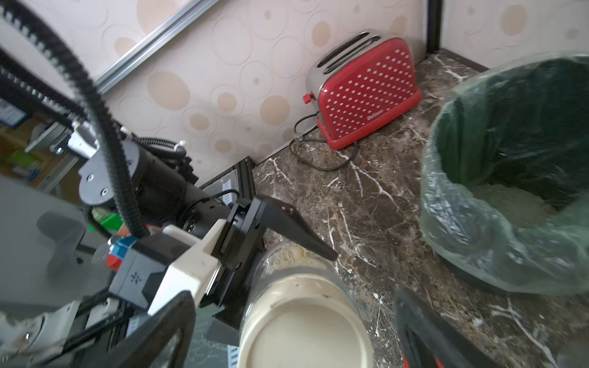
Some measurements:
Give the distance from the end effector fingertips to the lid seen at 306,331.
approximately 3.7 centimetres
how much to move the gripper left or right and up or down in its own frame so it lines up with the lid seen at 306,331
right 0.7 centimetres / down 3.6 centimetres
